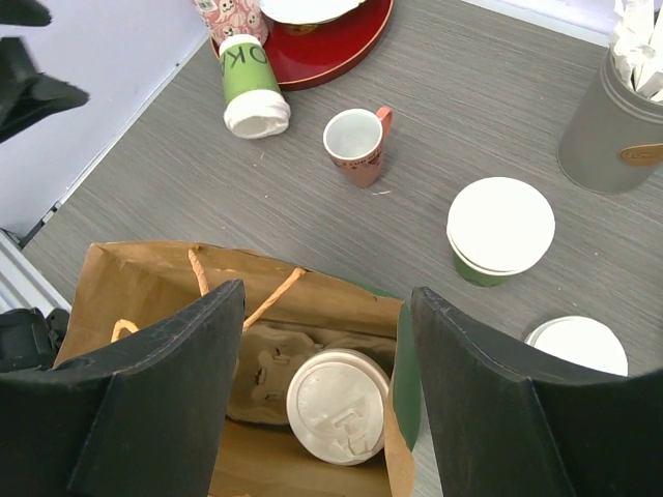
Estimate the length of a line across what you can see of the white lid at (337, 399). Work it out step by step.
Physical size ≈ 8.6 cm
Edge pixels: (332, 463), (341, 349)
Size in pixels = √((341 − 332)² + (463 − 349)²) = 114 px
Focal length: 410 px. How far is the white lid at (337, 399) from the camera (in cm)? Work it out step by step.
Distance = focal length × physical size / size in pixels = 410 × 8.6 / 114 = 30.9 cm
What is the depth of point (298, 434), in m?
0.325
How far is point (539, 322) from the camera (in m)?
0.437
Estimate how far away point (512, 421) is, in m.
0.067
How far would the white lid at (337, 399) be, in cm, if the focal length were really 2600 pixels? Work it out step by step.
Distance = focal length × physical size / size in pixels = 2600 × 8.6 / 114 = 196.1 cm
